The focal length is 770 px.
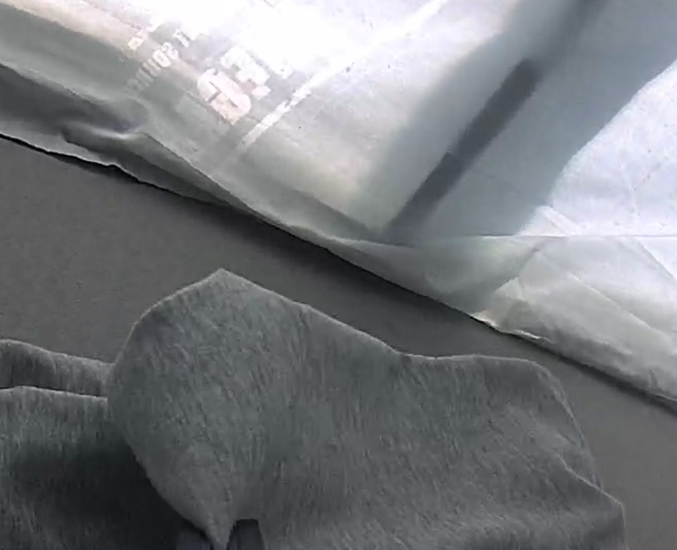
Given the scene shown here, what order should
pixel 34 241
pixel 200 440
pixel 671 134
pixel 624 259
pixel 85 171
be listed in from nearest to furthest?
pixel 200 440 → pixel 34 241 → pixel 85 171 → pixel 671 134 → pixel 624 259

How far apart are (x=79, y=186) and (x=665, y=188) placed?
1.046 ft

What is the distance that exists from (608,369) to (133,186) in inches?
13.31

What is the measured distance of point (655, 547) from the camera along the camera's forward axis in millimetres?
403

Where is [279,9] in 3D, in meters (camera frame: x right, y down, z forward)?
(-0.025, -0.126, 0.351)

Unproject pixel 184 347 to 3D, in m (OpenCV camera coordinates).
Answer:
(-0.032, 0.015, 0.159)

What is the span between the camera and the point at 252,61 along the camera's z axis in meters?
0.37

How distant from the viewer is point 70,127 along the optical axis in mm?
351

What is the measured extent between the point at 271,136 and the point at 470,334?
15.7 centimetres

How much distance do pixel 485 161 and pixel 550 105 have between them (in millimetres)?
46

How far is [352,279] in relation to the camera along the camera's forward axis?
0.41 meters

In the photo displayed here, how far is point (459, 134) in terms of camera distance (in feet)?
1.28

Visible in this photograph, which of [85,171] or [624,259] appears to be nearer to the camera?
[85,171]

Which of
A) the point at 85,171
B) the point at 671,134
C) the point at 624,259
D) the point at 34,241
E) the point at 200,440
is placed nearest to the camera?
the point at 200,440

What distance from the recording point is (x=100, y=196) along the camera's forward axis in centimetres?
33.9

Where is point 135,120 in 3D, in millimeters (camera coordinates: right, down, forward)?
(-97, -77, 363)

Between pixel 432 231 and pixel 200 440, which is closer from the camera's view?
pixel 200 440

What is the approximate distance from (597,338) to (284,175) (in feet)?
0.80

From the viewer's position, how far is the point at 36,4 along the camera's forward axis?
0.34 m

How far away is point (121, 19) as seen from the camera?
35.7 centimetres

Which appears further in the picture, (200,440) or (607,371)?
(607,371)

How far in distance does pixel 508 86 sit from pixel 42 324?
246 mm

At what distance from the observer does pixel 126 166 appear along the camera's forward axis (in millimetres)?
359
